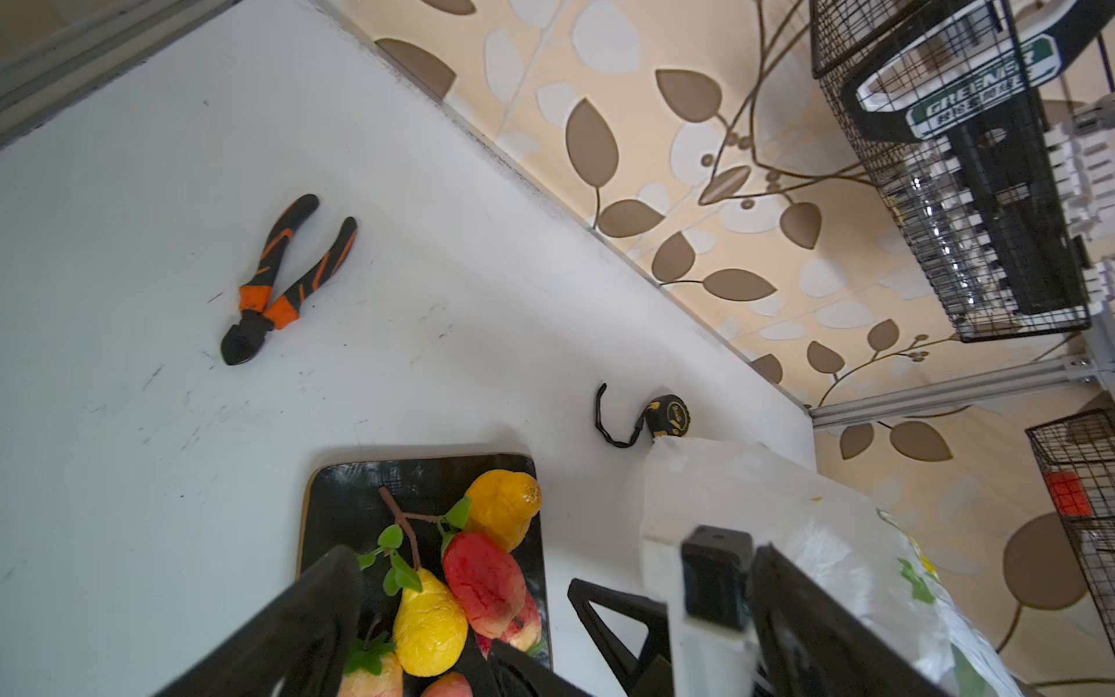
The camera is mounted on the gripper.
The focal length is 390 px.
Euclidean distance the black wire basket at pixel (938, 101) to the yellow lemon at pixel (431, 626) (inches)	20.2
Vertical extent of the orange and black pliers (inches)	0.8
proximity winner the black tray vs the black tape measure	black tray
